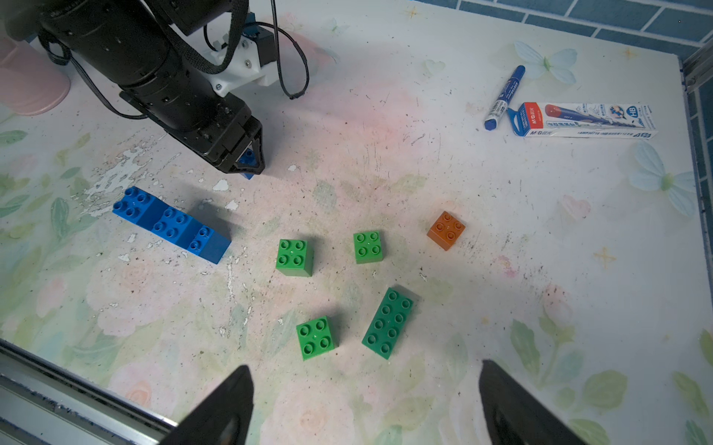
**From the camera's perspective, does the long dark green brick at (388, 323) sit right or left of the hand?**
right

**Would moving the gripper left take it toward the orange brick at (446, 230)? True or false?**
False

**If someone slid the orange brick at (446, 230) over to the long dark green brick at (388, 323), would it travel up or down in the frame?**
down

